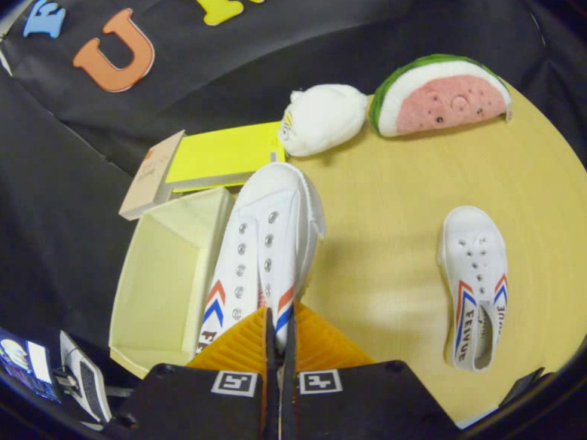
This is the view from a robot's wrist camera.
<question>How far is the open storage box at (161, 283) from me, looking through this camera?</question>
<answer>0.370 metres</answer>
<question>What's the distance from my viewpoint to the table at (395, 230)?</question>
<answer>0.336 metres</answer>
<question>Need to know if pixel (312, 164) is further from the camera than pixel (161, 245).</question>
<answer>yes</answer>
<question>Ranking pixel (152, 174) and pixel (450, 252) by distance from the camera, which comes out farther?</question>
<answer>pixel (152, 174)</answer>
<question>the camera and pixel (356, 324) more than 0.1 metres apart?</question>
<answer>yes</answer>
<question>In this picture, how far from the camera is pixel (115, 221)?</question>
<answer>0.858 metres</answer>
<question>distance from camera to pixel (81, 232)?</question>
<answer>0.722 metres</answer>
